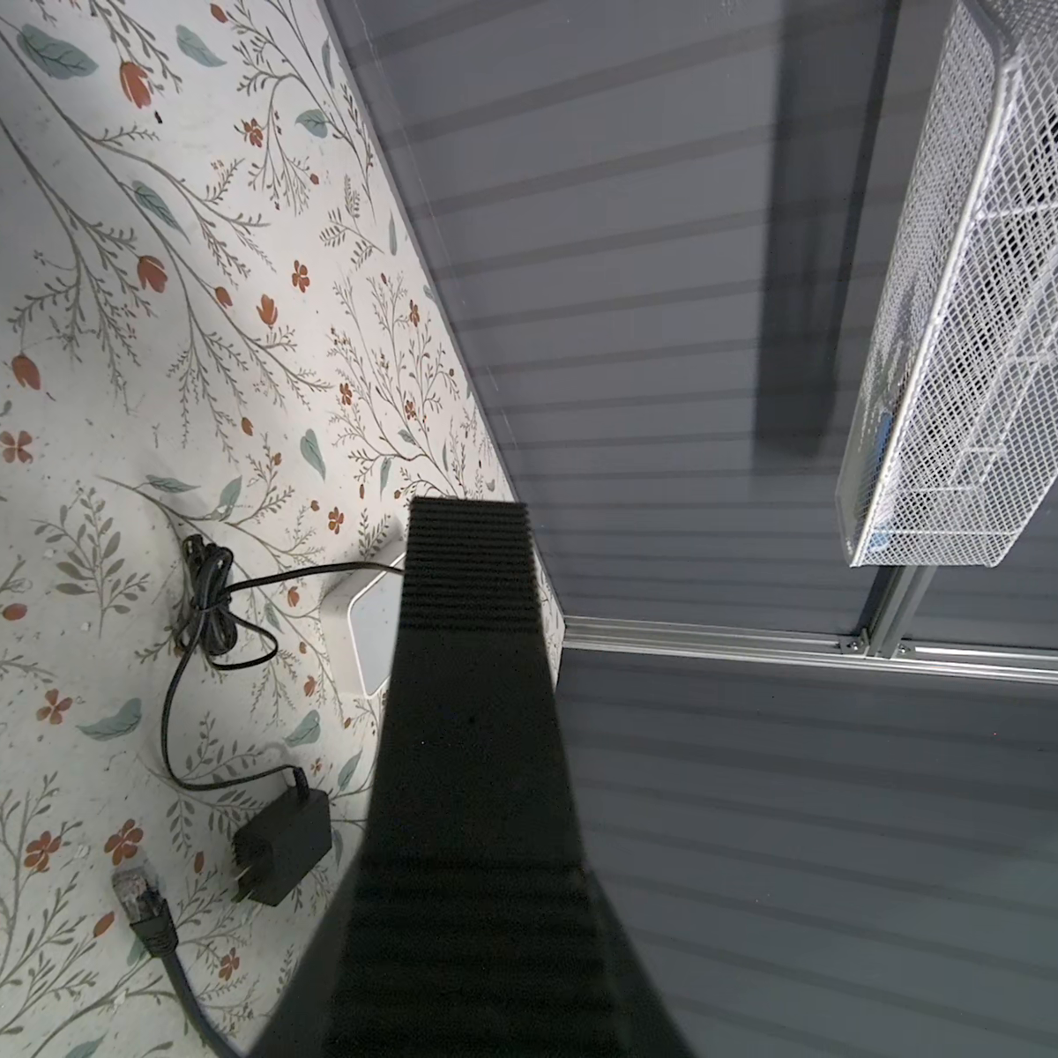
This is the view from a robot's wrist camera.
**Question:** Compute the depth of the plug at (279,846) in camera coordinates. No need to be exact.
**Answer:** About 12 inches from the camera.

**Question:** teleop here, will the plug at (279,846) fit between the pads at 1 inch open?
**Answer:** No

